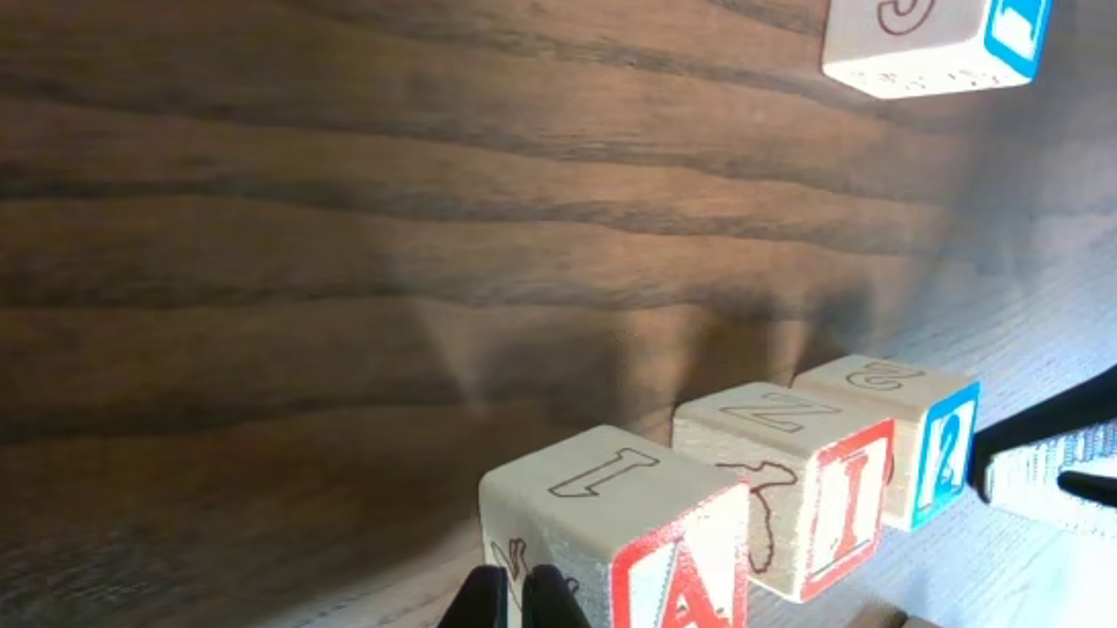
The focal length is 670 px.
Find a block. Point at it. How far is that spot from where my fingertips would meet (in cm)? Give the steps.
Where the fingertips would meet: pixel (503, 599), depth ≈ 9.5 cm
Block: pixel (807, 446), depth ≈ 11.3 cm
Ahead = object depth - fingertip depth = 11.3 - 9.5 = 1.8 cm
Right of the fingertips ≈ 5.2 cm
Down from the fingertips ≈ -2.0 cm
Straight-line distance = sqrt(ahead^2 + right^2 + down^2) = sqrt(1.8^2 + 5.2^2 + (-2.0)^2) = 5.9 cm
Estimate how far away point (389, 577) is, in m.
0.101
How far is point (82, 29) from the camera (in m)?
0.066
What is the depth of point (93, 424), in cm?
7.3
